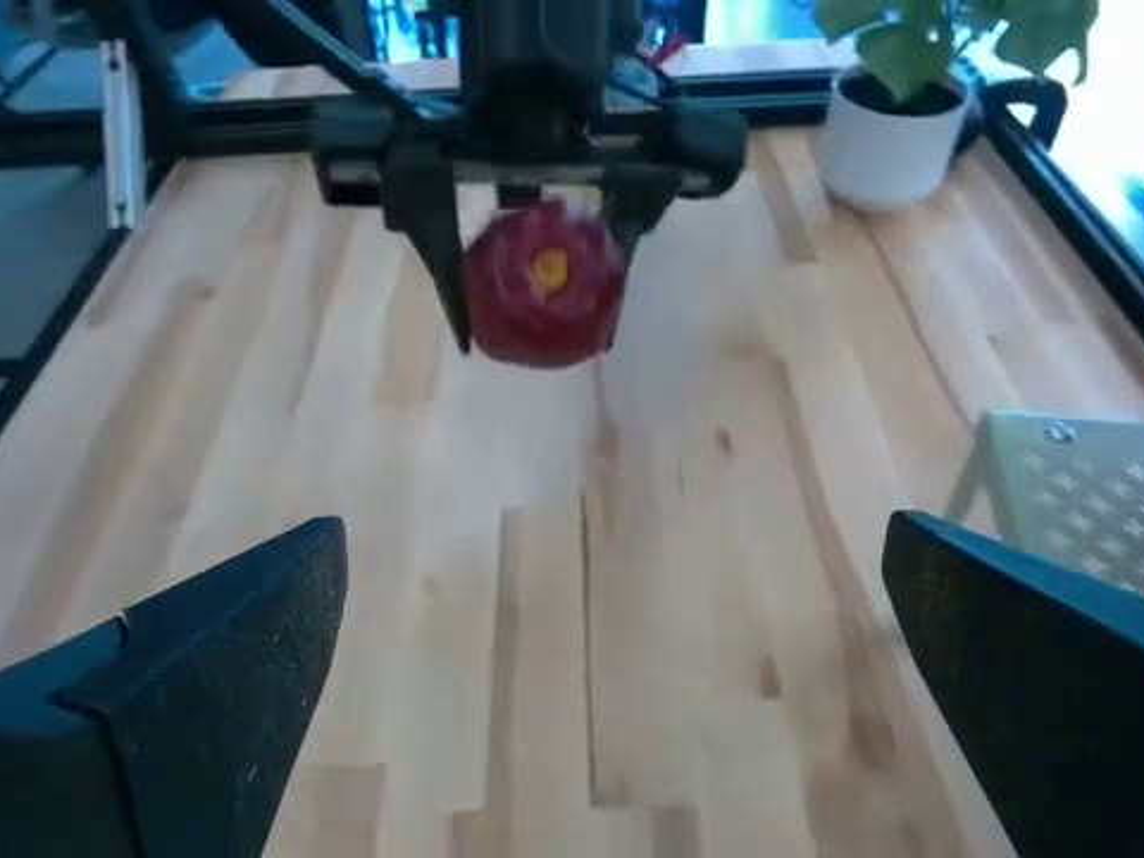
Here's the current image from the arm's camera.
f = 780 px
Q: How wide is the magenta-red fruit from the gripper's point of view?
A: Close to 0.061 meters.
